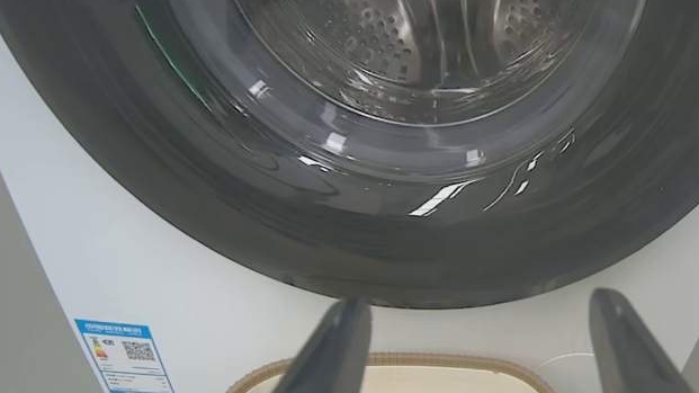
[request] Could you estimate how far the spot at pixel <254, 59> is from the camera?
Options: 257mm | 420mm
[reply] 420mm
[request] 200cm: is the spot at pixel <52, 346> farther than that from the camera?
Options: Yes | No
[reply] No
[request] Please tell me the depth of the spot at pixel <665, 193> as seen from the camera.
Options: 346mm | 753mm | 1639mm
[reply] 346mm
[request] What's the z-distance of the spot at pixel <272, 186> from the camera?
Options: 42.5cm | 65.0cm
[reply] 42.5cm
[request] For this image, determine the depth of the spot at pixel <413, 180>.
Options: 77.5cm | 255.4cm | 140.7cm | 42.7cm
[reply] 42.7cm
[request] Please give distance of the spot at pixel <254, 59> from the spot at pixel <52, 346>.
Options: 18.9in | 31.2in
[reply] 18.9in
